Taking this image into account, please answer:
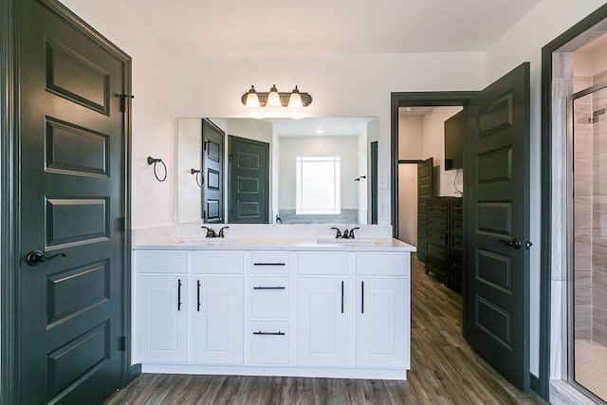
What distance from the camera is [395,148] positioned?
256cm

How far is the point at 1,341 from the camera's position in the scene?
4.02ft

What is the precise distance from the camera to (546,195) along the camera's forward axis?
72.6 inches

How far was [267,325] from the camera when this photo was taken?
6.69 ft

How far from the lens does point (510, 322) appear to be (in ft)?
6.47

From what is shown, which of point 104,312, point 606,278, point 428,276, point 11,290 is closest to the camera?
point 11,290

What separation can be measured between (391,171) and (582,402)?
5.99 feet

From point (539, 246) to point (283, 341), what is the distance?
180 cm

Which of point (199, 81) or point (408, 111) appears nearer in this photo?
point (199, 81)

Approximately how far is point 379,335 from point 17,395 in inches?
74.5

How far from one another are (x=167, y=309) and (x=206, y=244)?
541 millimetres

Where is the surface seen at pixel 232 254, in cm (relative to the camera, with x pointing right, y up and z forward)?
(-49, -36, 206)

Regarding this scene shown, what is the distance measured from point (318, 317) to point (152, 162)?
1677 mm

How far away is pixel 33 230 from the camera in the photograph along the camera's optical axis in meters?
1.33

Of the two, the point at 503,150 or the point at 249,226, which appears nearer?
the point at 503,150

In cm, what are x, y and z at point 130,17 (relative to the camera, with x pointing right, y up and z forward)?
(-119, 127, 203)

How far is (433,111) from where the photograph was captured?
15.2ft

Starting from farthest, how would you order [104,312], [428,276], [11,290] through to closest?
1. [428,276]
2. [104,312]
3. [11,290]

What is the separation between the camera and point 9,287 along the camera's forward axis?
4.05 ft

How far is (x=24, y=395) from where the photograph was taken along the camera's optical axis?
4.24ft

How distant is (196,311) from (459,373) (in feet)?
6.26

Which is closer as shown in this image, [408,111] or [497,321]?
[497,321]

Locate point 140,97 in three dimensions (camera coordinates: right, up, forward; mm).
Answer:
(-1186, 767, 2152)
